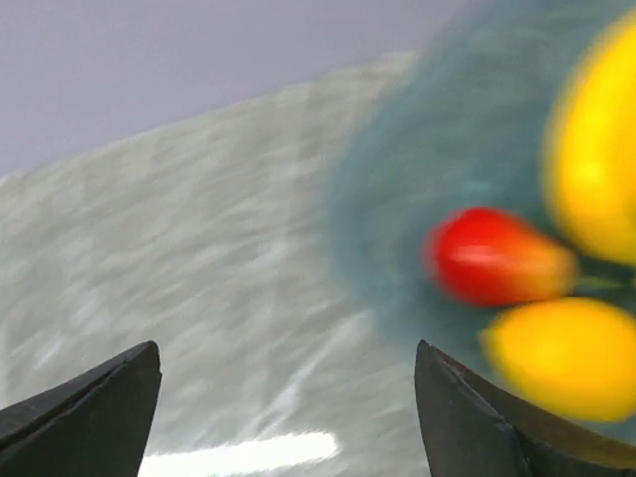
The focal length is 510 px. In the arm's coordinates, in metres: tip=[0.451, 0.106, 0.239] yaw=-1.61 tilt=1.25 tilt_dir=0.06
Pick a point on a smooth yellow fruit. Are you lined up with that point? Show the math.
Smooth yellow fruit: pixel (577, 355)
Where the gripper would land if lowered vertically: (392, 430)
Offset right in the image ~ 0.109 m
Offset up in the image ~ 0.029 m
Image right, in the arm's axes = (cos(yaw), sin(yaw)) = (cos(-1.61), sin(-1.61)) = (-0.039, -0.999)
Image up, in the arm's axes = (-sin(yaw), cos(yaw)) = (0.999, -0.039)
Move = offset right * image right + offset up * image up = 0.109 * (-0.039, -0.999) + 0.029 * (0.999, -0.039) = (0.025, -0.110) m
New position = tip + move = (0.451, 0.106) + (0.025, -0.110) = (0.476, -0.004) m
Length of the move = sqrt(0.025**2 + (-0.110)**2) = 0.113 m
Lined up (within 0.02 m)? 0.113 >= 0.02, so no
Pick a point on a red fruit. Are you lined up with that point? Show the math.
Red fruit: pixel (486, 255)
Where the gripper would land if lowered vertically: (392, 430)
Offset right in the image ~ 0.070 m
Offset up in the image ~ 0.094 m
Image right, in the arm's axes = (cos(yaw), sin(yaw)) = (cos(-1.61), sin(-1.61)) = (-0.039, -0.999)
Image up, in the arm's axes = (-sin(yaw), cos(yaw)) = (0.999, -0.039)
Move = offset right * image right + offset up * image up = 0.070 * (-0.039, -0.999) + 0.094 * (0.999, -0.039) = (0.091, -0.074) m
New position = tip + move = (0.451, 0.106) + (0.091, -0.074) = (0.542, 0.032) m
Length of the move = sqrt(0.091**2 + (-0.074)**2) = 0.117 m
Lined up (within 0.02 m)? 0.117 >= 0.02, so no
